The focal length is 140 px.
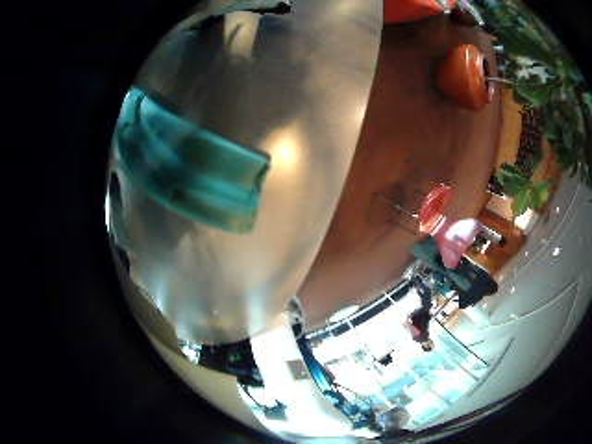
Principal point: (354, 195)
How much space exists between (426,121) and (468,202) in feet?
10.538

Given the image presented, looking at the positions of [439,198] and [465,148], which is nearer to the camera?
[439,198]

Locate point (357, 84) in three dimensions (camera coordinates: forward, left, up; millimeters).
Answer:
(70, -2, 67)

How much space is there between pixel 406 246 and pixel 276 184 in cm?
223.4

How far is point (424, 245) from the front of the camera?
201.3 centimetres

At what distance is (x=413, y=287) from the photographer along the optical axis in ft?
8.721

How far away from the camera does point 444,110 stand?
1209 mm

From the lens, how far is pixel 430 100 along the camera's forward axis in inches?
41.48

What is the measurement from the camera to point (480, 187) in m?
3.362

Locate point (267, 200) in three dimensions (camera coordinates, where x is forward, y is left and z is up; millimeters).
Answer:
(72, 51, -3)

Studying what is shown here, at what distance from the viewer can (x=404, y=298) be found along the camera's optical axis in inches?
98.98

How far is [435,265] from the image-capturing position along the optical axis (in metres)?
1.697

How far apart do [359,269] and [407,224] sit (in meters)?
0.824

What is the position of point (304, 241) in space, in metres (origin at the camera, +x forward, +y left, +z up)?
(0.097, 0.038, -0.034)

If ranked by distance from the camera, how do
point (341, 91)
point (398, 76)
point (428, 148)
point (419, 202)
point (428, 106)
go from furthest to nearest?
point (419, 202) > point (428, 148) > point (428, 106) > point (398, 76) > point (341, 91)

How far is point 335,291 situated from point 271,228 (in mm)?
1908

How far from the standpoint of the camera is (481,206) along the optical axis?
4.862 metres

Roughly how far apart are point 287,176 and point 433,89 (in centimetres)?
159.6

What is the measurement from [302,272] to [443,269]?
2250 millimetres

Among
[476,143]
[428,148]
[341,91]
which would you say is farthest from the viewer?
[476,143]

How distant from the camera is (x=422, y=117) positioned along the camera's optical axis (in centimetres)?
109.3

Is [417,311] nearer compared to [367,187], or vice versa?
[367,187]

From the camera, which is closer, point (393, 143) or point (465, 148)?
point (393, 143)
